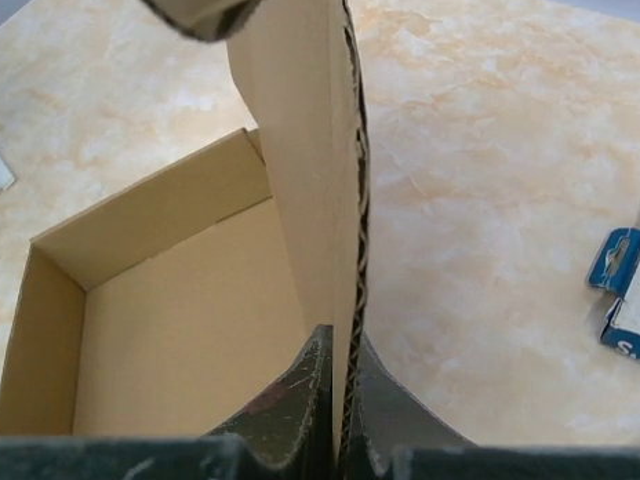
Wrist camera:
Less than 20 centimetres from the camera: is that where the point at <454, 306> is?
no
How far from the camera would you say the point at <443, 73> is?
48.6 centimetres
How far is the point at <443, 73> from the point at <231, 247>?
24.6 centimetres
Find which of the point at <126, 327> and the point at <18, 222> lies farther from the camera.
the point at <18, 222>
Tell me how far into the scene the point at <231, 247> sits, measured from the camera.
42.2 centimetres
What's the z-distance of the point at <483, 221> from the camera?
40.1 centimetres
